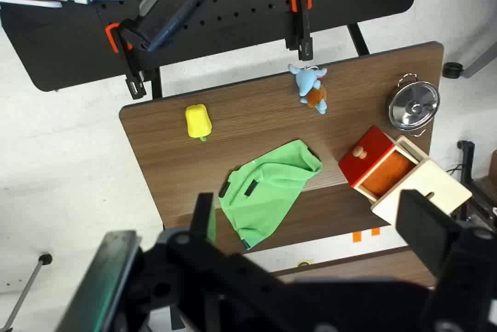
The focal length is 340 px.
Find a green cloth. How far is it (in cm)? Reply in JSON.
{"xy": [268, 189], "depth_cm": 77.7}
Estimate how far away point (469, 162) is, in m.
1.516
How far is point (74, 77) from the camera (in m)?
0.607
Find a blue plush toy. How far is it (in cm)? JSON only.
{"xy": [307, 83], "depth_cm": 61.3}
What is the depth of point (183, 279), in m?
0.104
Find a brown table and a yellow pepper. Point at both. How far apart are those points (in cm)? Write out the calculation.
Brown table: at (251, 111), depth ~ 67.4 cm
Yellow pepper: at (198, 121), depth ~ 64.4 cm
Difference across the image ~ 10.3 cm
Depth difference = 67.4 - 64.4 = 3.0 cm
Distance = sqrt(difference across the image**2 + depth difference**2) = sqrt(10.3**2 + 3.0**2) = 10.7 cm
